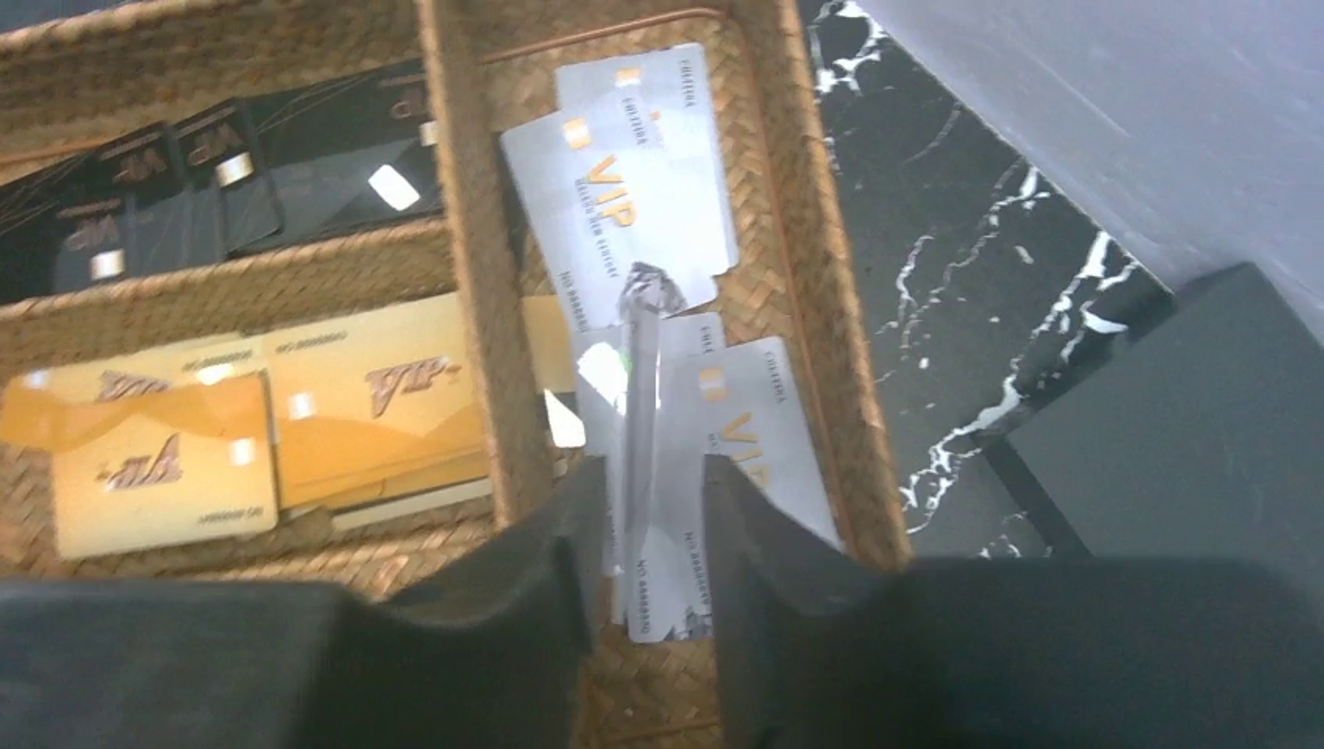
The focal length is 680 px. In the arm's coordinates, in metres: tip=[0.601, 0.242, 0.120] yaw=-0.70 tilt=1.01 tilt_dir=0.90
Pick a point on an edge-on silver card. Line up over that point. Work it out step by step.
Edge-on silver card: at (633, 390)
Going straight down, the gripper lands at: (647, 466)
Offset right in the picture ≈ -0.005 m
Offset up in the picture ≈ 0.026 m
Picture right, in the arm's axes = (cos(yaw), sin(yaw)) = (cos(-0.70), sin(-0.70)) = (0.765, -0.644)
Picture up, in the arm's axes = (-sin(yaw), cos(yaw)) = (0.644, 0.765)
Move = offset right · picture right + offset up · picture up = -0.005 · (0.765, -0.644) + 0.026 · (0.644, 0.765) = (0.013, 0.023) m
New position = tip + move = (0.601, 0.242) + (0.013, 0.023) = (0.614, 0.265) m
Distance to move = √(0.013² + 0.023²) = 0.026 m
Lined up before moving (within 0.02 m)? 0.026 ≥ 0.02, so no
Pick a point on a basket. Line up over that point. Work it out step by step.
Basket: at (467, 234)
Going straight down, the gripper lands at: (647, 466)
Offset right in the picture ≈ -0.048 m
Offset up in the picture ≈ 0.064 m
Picture right, in the arm's axes = (cos(yaw), sin(yaw)) = (cos(-0.70), sin(-0.70)) = (0.765, -0.644)
Picture up, in the arm's axes = (-sin(yaw), cos(yaw)) = (0.644, 0.765)
Move = offset right · picture right + offset up · picture up = -0.048 · (0.765, -0.644) + 0.064 · (0.644, 0.765) = (0.004, 0.080) m
New position = tip + move = (0.601, 0.242) + (0.004, 0.080) = (0.605, 0.322) m
Distance to move = √(0.004² + 0.080²) = 0.080 m
Lined up before moving (within 0.02 m)? 0.080 ≥ 0.02, so no
